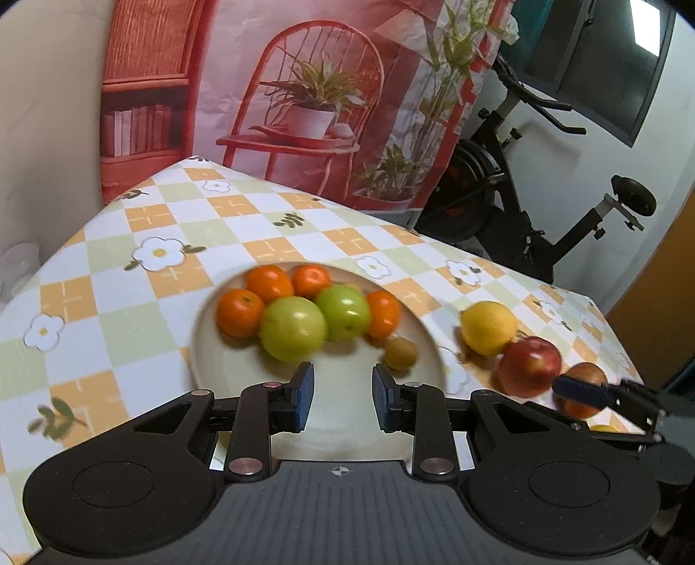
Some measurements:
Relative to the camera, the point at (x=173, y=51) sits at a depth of 43.8 cm.
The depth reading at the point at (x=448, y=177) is 133.2 cm.
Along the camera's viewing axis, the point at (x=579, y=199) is 113.0 cm out.
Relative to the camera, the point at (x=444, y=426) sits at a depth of 7.7 cm.
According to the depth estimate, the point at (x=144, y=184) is 37.4 cm from the camera.
